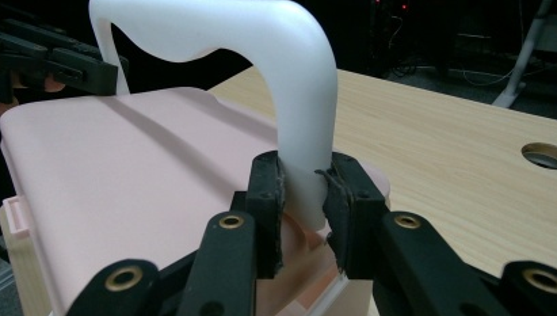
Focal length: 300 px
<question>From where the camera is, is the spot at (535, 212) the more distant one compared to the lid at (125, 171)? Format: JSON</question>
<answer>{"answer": true}</answer>
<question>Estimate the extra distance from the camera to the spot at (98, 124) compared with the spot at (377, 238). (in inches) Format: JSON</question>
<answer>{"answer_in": 4.1}</answer>
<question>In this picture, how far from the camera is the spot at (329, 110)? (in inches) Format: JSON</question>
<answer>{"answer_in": 3.3}</answer>
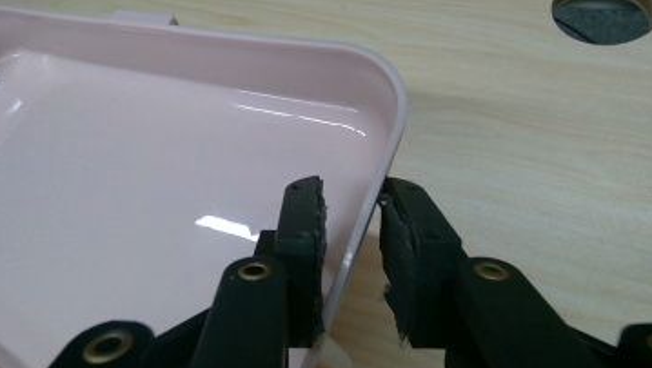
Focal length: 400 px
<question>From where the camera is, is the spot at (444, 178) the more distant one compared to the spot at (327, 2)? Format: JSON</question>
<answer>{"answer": false}</answer>
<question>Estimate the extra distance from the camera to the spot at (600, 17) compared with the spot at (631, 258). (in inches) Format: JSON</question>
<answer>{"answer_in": 2.1}</answer>
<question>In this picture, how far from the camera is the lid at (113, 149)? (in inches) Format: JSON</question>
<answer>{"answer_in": 7.4}</answer>
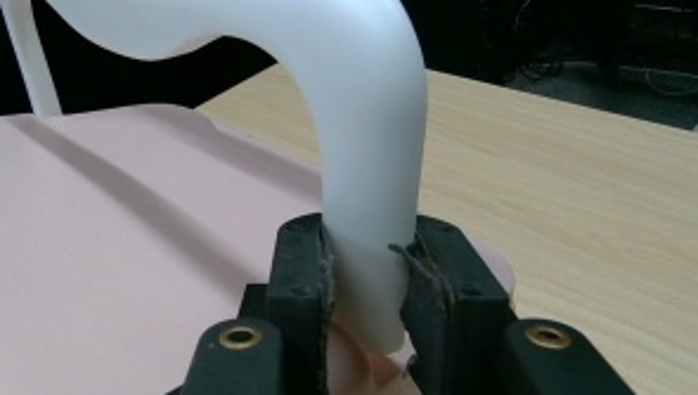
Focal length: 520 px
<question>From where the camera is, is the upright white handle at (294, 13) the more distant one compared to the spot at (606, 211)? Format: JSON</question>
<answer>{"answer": false}</answer>
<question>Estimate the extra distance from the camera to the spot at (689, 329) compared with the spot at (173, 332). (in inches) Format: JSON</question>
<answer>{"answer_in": 8.3}</answer>
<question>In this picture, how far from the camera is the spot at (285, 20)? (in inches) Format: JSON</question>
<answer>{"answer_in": 3.2}</answer>
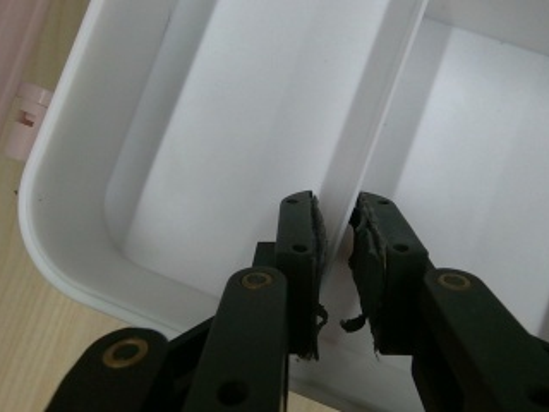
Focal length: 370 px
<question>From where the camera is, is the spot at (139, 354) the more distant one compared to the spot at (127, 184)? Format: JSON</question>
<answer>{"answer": false}</answer>
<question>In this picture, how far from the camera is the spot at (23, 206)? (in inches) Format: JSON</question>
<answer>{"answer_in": 3.8}</answer>
